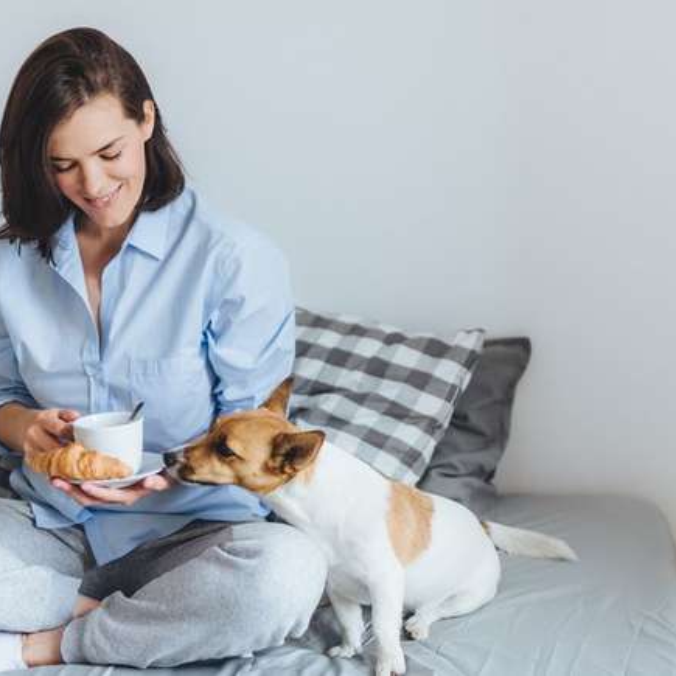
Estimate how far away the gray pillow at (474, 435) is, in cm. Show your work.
Endpoints: (527, 337), (451, 499)
Real size ≈ 31.7 cm
Apparent size = √((527 − 451)² + (499 − 337)²) = 179 px
Focal length ≈ 1270 px
Distance from the camera = focal length × real size / apparent size = 1270 × 31.7 / 179 = 224.9 cm
